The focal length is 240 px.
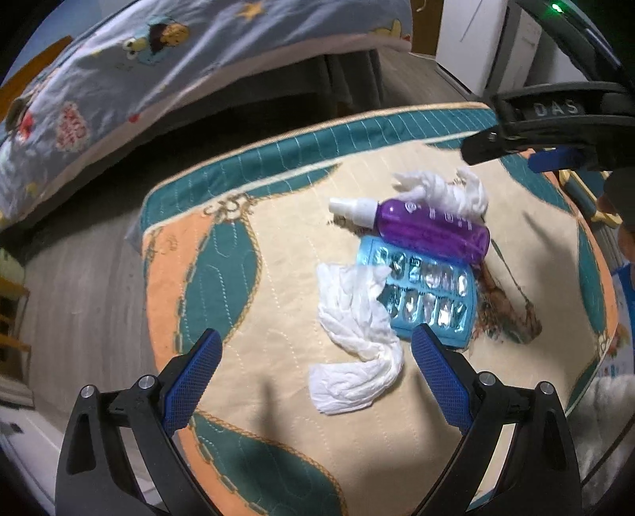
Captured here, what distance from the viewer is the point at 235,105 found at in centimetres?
43.2

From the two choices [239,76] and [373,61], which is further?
[373,61]

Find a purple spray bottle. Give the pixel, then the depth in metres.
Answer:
(429,230), 0.161 metres

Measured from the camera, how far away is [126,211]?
20.96 inches

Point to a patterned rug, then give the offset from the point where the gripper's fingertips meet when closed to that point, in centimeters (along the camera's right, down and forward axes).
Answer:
(246, 428), offset (-4.8, 7.7, 0.1)

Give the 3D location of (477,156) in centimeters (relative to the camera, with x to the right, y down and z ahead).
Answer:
(9.9, -6.5, 11.7)

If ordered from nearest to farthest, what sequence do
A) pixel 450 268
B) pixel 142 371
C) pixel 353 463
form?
pixel 353 463, pixel 450 268, pixel 142 371

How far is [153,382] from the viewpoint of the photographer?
63 millimetres

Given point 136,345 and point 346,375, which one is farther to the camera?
point 136,345

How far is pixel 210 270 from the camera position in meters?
0.183

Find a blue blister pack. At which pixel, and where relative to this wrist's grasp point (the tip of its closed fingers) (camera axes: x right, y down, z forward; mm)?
(424, 293), offset (75, -13, 28)

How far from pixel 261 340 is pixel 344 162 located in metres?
0.175

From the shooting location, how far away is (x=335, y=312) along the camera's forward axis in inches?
5.92

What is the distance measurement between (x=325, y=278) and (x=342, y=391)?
74 millimetres

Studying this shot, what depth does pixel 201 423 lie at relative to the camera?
0.434 ft

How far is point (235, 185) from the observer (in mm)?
214

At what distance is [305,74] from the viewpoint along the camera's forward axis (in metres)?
0.373

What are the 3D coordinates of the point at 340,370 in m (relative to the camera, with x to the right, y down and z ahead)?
(0.013, 0.064, 0.135)

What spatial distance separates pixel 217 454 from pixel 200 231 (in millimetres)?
184

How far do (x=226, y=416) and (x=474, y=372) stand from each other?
15.2cm
